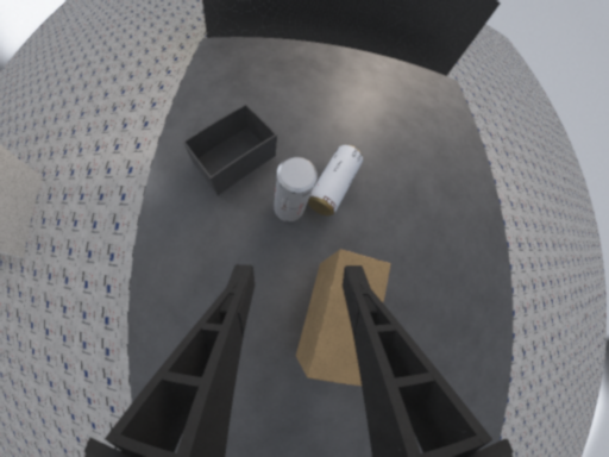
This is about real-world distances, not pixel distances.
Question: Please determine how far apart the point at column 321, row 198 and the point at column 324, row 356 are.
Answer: roughly 24.1 centimeters

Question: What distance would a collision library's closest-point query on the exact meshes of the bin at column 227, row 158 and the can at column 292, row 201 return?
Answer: roughly 7.3 centimeters

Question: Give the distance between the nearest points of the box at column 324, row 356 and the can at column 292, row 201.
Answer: roughly 8.5 centimeters

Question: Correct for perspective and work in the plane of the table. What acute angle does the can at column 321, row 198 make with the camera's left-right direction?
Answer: roughly 61°

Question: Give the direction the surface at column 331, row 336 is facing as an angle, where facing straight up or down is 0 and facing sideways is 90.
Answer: roughly 0°

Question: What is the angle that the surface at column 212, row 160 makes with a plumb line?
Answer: roughly 90°

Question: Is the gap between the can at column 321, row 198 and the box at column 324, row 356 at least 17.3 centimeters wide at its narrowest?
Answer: no

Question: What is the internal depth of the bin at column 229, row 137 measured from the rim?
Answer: roughly 6.7 centimeters

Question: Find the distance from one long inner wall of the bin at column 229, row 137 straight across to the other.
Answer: roughly 8.9 centimeters

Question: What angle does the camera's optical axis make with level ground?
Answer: roughly 72°

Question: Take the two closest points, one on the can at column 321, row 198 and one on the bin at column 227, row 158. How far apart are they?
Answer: roughly 9.7 centimeters

